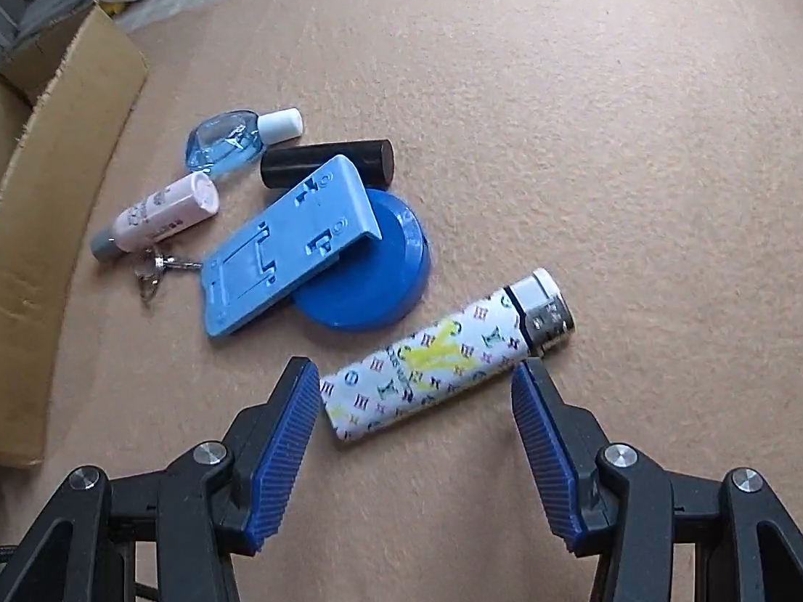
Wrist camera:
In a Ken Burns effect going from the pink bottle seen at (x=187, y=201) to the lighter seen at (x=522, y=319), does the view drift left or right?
Right
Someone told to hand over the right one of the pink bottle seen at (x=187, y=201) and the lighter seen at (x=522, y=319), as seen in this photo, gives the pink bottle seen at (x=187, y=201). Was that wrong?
Yes
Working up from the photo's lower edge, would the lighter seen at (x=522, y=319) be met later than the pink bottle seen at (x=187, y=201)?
No
